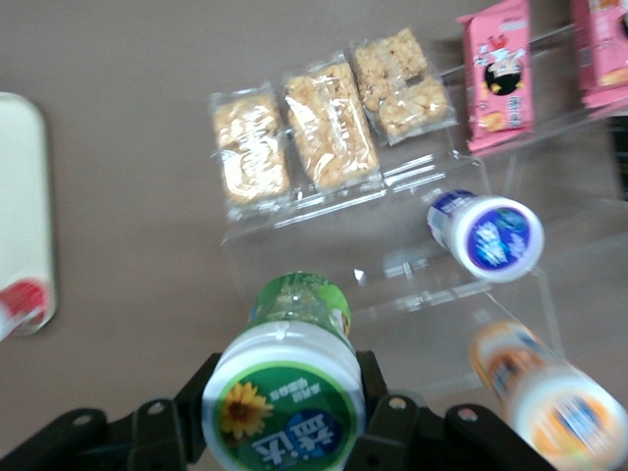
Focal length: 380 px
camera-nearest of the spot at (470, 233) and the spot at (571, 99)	The spot at (470, 233)
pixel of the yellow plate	Not in view
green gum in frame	Y
